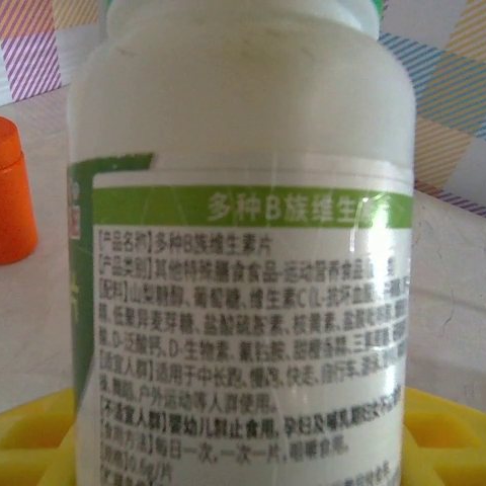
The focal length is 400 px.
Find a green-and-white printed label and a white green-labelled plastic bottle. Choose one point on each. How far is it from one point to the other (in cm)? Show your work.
Green-and-white printed label: pixel (240, 294), depth ≈ 4.5 cm
White green-labelled plastic bottle: pixel (240, 189), depth ≈ 4.5 cm
Offset across the image ≈ 1.2 cm
Depth offset = 4.5 - 4.5 = 0.0 cm
Total distance = √(offset across the image² + depth offset²) = √(1.2² + 0.0²) = 1.2 cm
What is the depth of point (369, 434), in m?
0.049
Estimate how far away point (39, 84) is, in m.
0.564
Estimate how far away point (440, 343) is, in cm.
34.8
